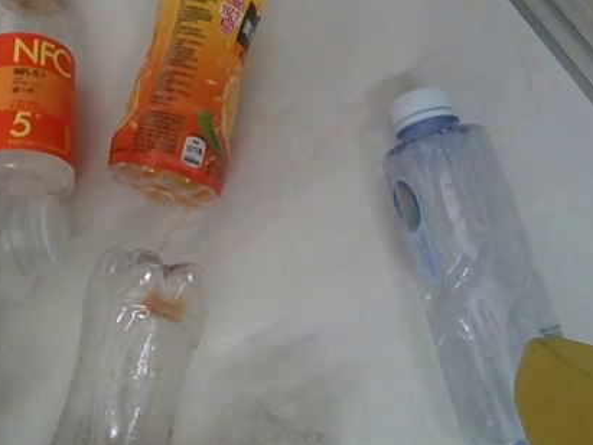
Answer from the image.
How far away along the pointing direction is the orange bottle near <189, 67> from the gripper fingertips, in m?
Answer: 0.22 m
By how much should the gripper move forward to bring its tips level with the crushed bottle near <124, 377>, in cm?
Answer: 12 cm
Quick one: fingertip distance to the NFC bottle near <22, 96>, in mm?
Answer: 249 mm
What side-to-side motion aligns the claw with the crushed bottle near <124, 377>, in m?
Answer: Left by 0.05 m
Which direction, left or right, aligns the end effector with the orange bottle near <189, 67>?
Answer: Left
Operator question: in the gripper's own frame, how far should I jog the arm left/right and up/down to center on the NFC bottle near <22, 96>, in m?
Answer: Left by 0.12 m and down by 0.03 m
